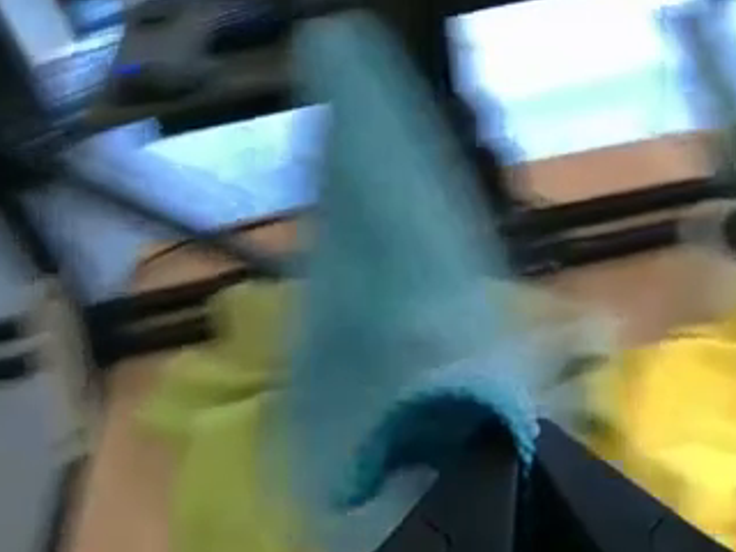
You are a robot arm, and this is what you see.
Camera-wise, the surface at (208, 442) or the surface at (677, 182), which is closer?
the surface at (208, 442)
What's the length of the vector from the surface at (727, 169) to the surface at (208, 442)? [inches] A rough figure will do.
17 inches
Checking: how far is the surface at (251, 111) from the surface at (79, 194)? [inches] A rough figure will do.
16 inches
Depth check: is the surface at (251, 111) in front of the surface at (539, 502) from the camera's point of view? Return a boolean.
false
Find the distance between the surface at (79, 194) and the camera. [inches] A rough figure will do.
24 inches
